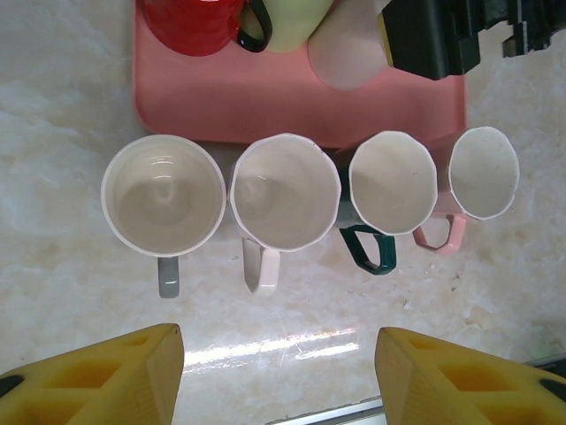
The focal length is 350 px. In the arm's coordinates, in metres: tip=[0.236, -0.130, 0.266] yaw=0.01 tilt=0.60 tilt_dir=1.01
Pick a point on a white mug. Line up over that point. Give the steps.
White mug: pixel (164, 188)
Spot straight below the gripper: (187, 260)
Gap right in the picture ≈ -0.023 m
Gap up in the picture ≈ 0.067 m
Picture right, in the arm's axes = (cos(yaw), sin(yaw)) = (cos(0.01), sin(0.01)) = (1.000, 0.010)
Picture up, in the arm's axes = (-sin(yaw), cos(yaw)) = (-0.010, 1.000)
Move = gap right * picture right + gap up * picture up = -0.023 * (1.000, 0.010) + 0.067 * (-0.010, 1.000) = (-0.024, 0.067) m
Target = tip + move = (0.236, -0.130) + (-0.024, 0.067) = (0.212, -0.063) m
Length of the move = sqrt((-0.024)^2 + 0.067^2) = 0.071 m
Already lined up (within 0.02 m)? 0.071 >= 0.02, so no
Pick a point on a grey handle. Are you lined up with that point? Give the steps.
Grey handle: pixel (168, 266)
Spot straight below the gripper: (187, 260)
Gap right in the picture ≈ -0.022 m
Gap up in the picture ≈ 0.004 m
Picture right, in the arm's axes = (cos(yaw), sin(yaw)) = (cos(0.01), sin(0.01)) = (1.000, 0.010)
Picture up, in the arm's axes = (-sin(yaw), cos(yaw)) = (-0.010, 1.000)
Move = gap right * picture right + gap up * picture up = -0.022 * (1.000, 0.010) + 0.004 * (-0.010, 1.000) = (-0.022, 0.004) m
Target = tip + move = (0.236, -0.130) + (-0.022, 0.004) = (0.214, -0.126) m
Length of the move = sqrt((-0.022)^2 + 0.004^2) = 0.022 m
Lined up (within 0.02 m)? 0.022 >= 0.02, so no
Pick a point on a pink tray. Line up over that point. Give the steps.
Pink tray: pixel (234, 95)
Spot straight below the gripper: (187, 260)
Gap right in the picture ≈ 0.042 m
Gap up in the picture ≈ 0.164 m
Picture right, in the arm's axes = (cos(yaw), sin(yaw)) = (cos(0.01), sin(0.01)) = (1.000, 0.010)
Picture up, in the arm's axes = (-sin(yaw), cos(yaw)) = (-0.010, 1.000)
Move = gap right * picture right + gap up * picture up = 0.042 * (1.000, 0.010) + 0.164 * (-0.010, 1.000) = (0.040, 0.164) m
Target = tip + move = (0.236, -0.130) + (0.040, 0.164) = (0.276, 0.034) m
Length of the move = sqrt(0.040^2 + 0.164^2) = 0.169 m
Already lined up (within 0.02 m)? 0.169 >= 0.02, so no
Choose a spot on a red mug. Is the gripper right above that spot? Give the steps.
Red mug: pixel (193, 27)
Spot straight below the gripper: (187, 260)
Gap right in the picture ≈ -0.006 m
Gap up in the picture ≈ 0.197 m
Picture right, in the arm's axes = (cos(yaw), sin(yaw)) = (cos(0.01), sin(0.01)) = (1.000, 0.010)
Picture up, in the arm's axes = (-sin(yaw), cos(yaw)) = (-0.010, 1.000)
Move = gap right * picture right + gap up * picture up = -0.006 * (1.000, 0.010) + 0.197 * (-0.010, 1.000) = (-0.008, 0.197) m
Target = tip + move = (0.236, -0.130) + (-0.008, 0.197) = (0.228, 0.067) m
Length of the move = sqrt((-0.008)^2 + 0.197^2) = 0.197 m
Lined up (within 0.02 m)? 0.197 >= 0.02, so no
